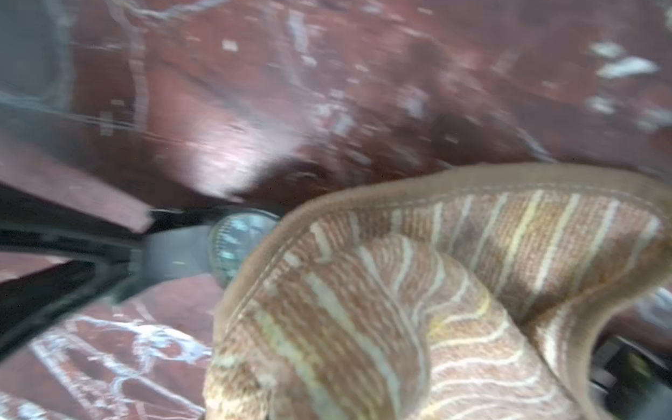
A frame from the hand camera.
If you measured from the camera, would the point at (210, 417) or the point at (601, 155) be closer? the point at (210, 417)
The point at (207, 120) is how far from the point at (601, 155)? around 12.9cm
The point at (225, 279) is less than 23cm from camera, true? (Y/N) Y
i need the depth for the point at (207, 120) around 12.6cm
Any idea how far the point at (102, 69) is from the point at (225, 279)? around 8.4cm
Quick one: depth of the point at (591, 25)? around 10.6cm
